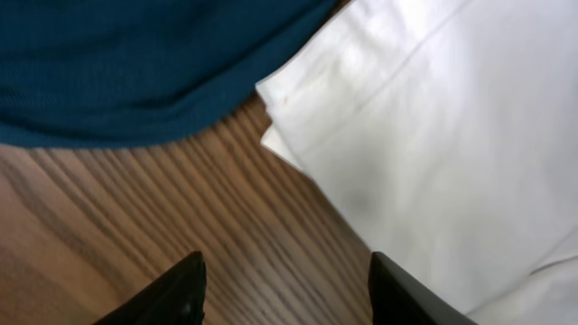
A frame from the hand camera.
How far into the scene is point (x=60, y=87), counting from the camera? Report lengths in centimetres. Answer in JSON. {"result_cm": 11.5}
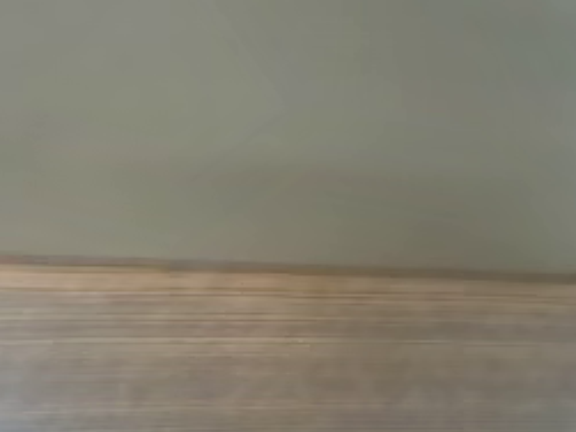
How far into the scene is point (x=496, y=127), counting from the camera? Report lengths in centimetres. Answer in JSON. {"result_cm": 25.1}
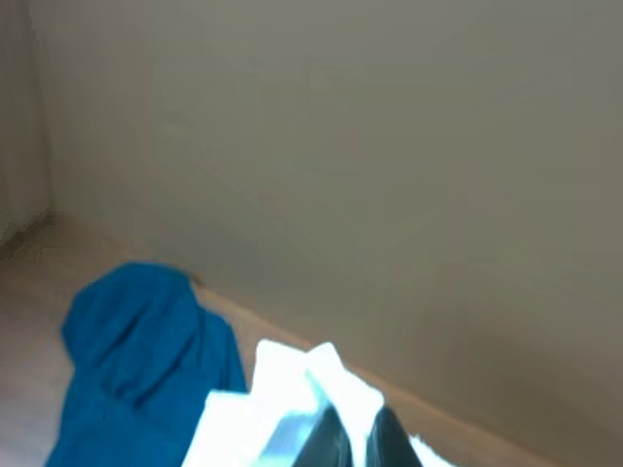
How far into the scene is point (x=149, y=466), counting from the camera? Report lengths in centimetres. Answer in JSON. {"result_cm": 53.5}
